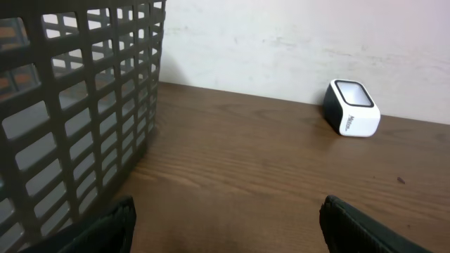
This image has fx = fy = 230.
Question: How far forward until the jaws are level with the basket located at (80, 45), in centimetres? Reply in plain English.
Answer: About 9.1 centimetres, forward only.

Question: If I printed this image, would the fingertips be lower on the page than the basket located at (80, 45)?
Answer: Yes.

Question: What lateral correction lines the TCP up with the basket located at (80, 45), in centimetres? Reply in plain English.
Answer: 9.9 centimetres left.

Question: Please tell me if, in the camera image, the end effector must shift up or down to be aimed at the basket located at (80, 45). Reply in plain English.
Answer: Up, in the image.

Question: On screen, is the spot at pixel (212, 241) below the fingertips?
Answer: Yes.

